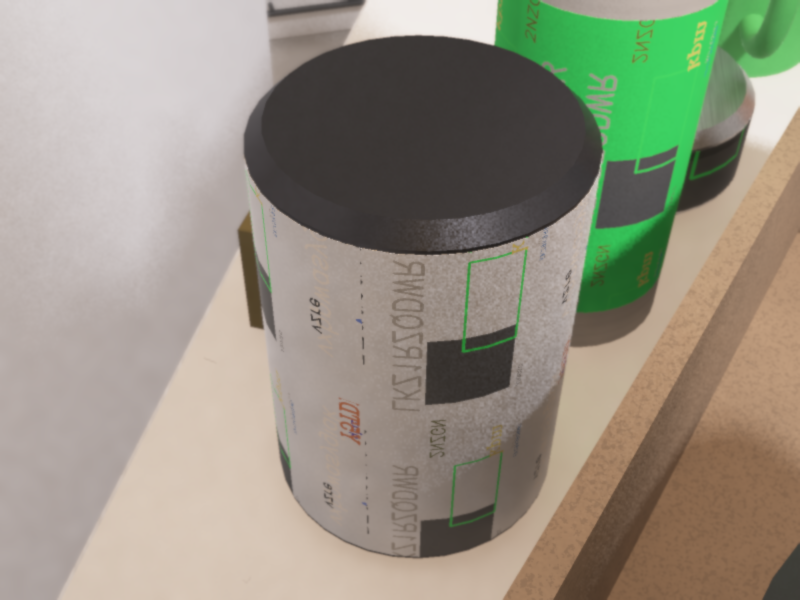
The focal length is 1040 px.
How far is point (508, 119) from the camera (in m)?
0.211
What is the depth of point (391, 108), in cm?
21.4
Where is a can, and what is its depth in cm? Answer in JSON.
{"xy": [419, 282], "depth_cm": 19.3}
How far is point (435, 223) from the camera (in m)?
0.188
